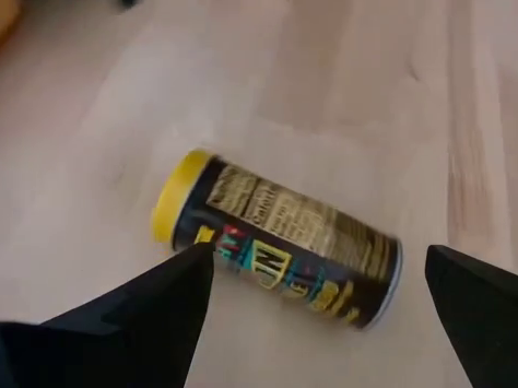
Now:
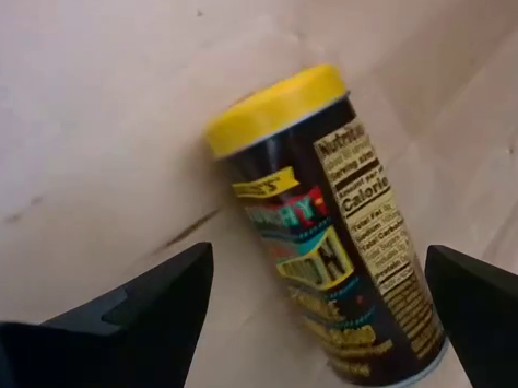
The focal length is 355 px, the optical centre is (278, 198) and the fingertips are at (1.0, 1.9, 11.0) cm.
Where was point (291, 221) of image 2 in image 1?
[227, 254]
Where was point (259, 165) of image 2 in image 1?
[186, 236]
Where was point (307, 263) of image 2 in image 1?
[258, 272]
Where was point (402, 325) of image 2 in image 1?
[352, 265]
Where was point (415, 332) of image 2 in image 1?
[366, 264]
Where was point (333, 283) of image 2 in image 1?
[282, 272]
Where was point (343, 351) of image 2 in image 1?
[332, 310]
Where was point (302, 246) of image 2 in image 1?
[245, 264]
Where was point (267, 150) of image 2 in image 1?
[183, 226]
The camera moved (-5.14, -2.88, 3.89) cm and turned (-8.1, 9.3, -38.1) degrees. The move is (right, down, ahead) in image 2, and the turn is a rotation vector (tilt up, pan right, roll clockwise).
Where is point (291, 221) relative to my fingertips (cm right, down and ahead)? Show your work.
Match in image 1: (227, 254)
Lens distortion: small
Corrected for the turn = (227, 254) rotated by (8.1, -9.3, 38.1) degrees = (162, 144)
Disparity in x = 162 − 291 = -129 px
Pixels from centre = 162 − 278 = -116 px
Depth = (focal length × move right − pixels from centre × move ahead) ÷ disparity = (355 × (-5.14) − (-116) × 3.89) ÷ (-129) = (-1824.7 − (-451.24)) ÷ (-129) = -1373.46 ÷ (-129) = 10.6 cm
Right of the camera = (x − centre x) × depth ÷ focal length = (291 − 278) × 10.6 ÷ 355 = 0.4 cm
Down from the camera = (y − centre y) × depth ÷ focal length = (221 − 198) × 10.6 ÷ 355 = 0.7 cm
From the fingertips = (right, down, depth) − fingertips = (0.4, 0.7, 10.6) − (1.0, 1.9, 11.0) = (-0.6, -1.2, -0.4) cm
Between the fingers? maybe
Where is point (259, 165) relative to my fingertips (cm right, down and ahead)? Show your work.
Match in image 1: (186, 236)
Lens distortion: small
Corrected for the turn = (186, 236) rotated by (8.1, -9.3, 38.1) degrees = (137, 101)
Disparity in x = 137 − 259 = -122 px
Pixels from centre = 137 − 278 = -141 px
Depth = (focal length × move right − pixels from centre × move ahead) ÷ disparity = (355 × (-5.14) − (-141) × 3.89) ÷ (-122) = (-1824.7 − (-548.49)) ÷ (-122) = -1276.21 ÷ (-122) = 10.5 cm
Right of the camera = (x − centre x) × depth ÷ focal length = (259 − 278) × 10.5 ÷ 355 = -0.6 cm
Down from the camera = (y − centre y) × depth ÷ focal length = (165 − 198) × 10.5 ÷ 355 = -1.0 cm
From the fingertips = (right, down, depth) − fingertips = (-0.6, -1.0, 10.5) − (1.0, 1.9, 11.0) = (-1.6, -2.9, -0.5) cm
Between the fingers? no
